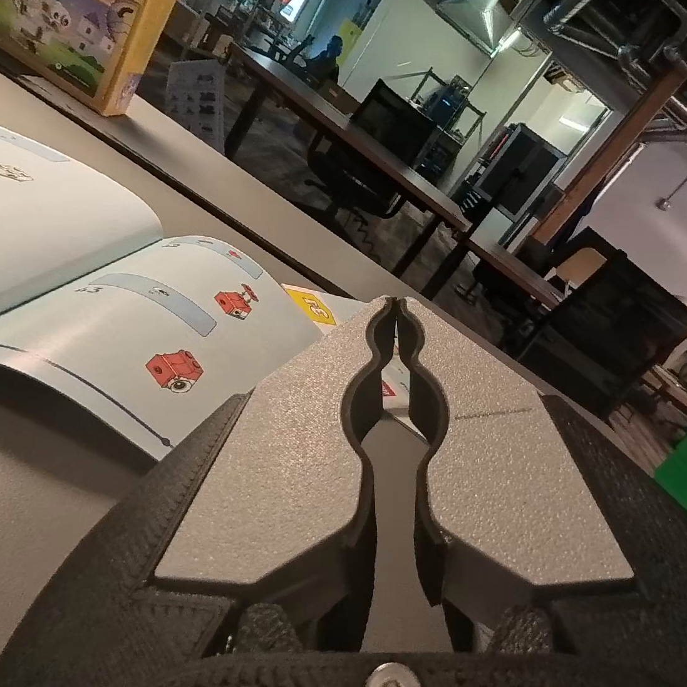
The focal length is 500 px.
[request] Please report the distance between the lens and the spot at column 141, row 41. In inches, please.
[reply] Roughly 16.9 inches.
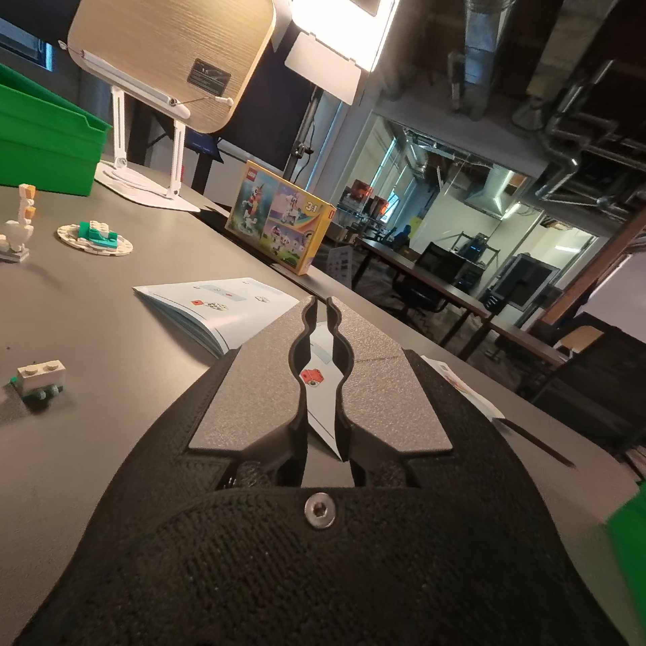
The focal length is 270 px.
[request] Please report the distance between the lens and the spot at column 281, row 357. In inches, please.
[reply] Roughly 3.6 inches.
